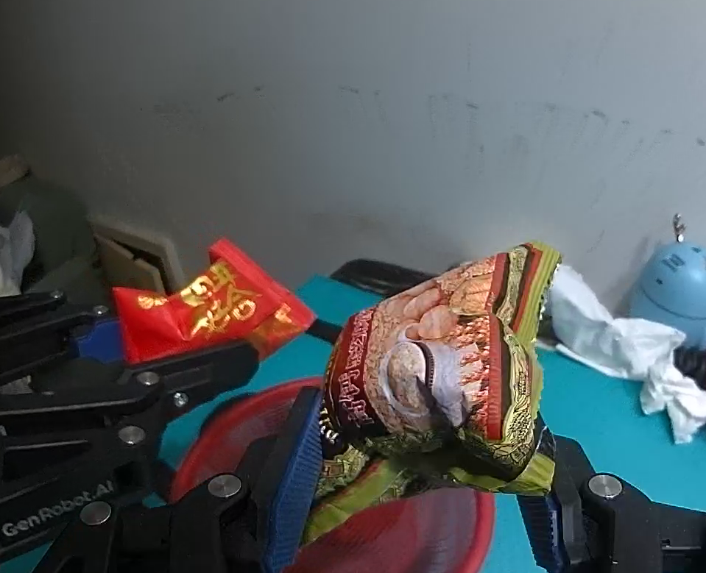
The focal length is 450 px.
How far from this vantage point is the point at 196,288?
6.42 inches

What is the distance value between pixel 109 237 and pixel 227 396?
0.802 m

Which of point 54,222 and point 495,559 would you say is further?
point 54,222

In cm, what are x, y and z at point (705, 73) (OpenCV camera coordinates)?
(27.7, -17.4, 25.2)

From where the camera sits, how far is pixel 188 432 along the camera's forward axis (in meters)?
0.334

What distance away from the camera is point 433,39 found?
0.376 meters

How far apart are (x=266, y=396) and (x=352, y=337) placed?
196 millimetres

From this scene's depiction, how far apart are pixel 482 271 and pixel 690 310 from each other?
11.60 inches

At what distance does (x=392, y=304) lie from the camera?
0.116 m

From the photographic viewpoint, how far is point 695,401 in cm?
26.0

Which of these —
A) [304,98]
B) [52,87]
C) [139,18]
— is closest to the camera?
[304,98]

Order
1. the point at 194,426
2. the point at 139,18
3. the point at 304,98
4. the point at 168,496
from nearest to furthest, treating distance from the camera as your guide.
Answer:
the point at 168,496 → the point at 194,426 → the point at 304,98 → the point at 139,18

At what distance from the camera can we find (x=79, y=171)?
0.953 metres

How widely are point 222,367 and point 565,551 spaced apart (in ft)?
0.410

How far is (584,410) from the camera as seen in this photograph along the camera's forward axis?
12.13 inches

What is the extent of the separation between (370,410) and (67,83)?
1.084 meters

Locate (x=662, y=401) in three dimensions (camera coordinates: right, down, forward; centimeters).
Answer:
(22.9, 8.9, 27.4)

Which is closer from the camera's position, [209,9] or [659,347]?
[659,347]

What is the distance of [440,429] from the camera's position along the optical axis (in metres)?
0.089

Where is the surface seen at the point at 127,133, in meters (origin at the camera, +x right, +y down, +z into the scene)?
(-0.431, -0.279, 0.742)

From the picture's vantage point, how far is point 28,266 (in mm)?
898

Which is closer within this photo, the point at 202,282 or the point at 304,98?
the point at 202,282

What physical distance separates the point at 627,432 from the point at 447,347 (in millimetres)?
280
